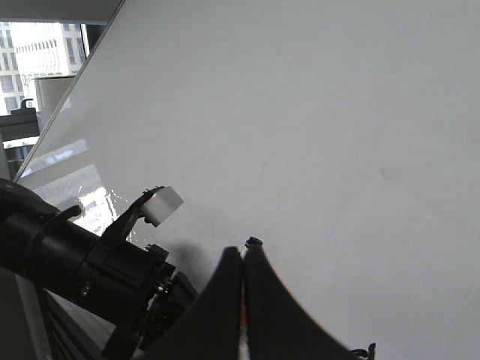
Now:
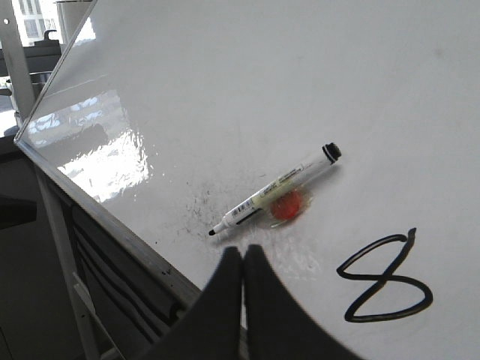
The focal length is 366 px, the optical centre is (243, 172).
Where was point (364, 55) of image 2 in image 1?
[320, 165]
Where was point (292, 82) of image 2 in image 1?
[260, 183]
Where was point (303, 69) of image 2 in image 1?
[269, 172]
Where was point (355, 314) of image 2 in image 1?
out of view
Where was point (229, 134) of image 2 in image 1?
[203, 228]
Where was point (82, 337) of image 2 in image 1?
out of view
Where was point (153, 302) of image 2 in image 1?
out of view
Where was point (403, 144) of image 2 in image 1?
[357, 254]
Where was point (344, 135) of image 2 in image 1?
[307, 240]
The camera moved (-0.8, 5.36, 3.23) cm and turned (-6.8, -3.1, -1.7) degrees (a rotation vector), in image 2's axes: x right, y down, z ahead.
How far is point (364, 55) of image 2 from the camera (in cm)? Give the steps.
Same point in image 1: (320, 165)
Lens distortion: small
Corrected for the turn = (320, 165) rotated by (6.8, 3.1, 1.7) degrees = (343, 124)
Shift in y = 124 - 55 = 69 px
Pixels from centre = 124 - 172 = -48 px
Depth = (focal length * move down - pixels from centre * move ahead) / shift = (366 * 5.36 - (-48) * 3.23) / 69 = (1961.76 - (-155.04)) / 69 = 2116.8 / 69 = 30.7 cm
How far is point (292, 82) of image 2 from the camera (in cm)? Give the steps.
Same point in image 1: (260, 183)
Lens distortion: small
Corrected for the turn = (260, 183) rotated by (6.8, 3.1, 1.7) degrees = (280, 140)
Shift in y = 140 - 82 = 58 px
Pixels from centre = 140 - 172 = -32 px
Depth = (focal length * move down - pixels from centre * move ahead) / shift = (366 * 5.36 - (-32) * 3.23) / 58 = (1961.76 - (-103.36)) / 58 = 2065.12 / 58 = 35.6 cm
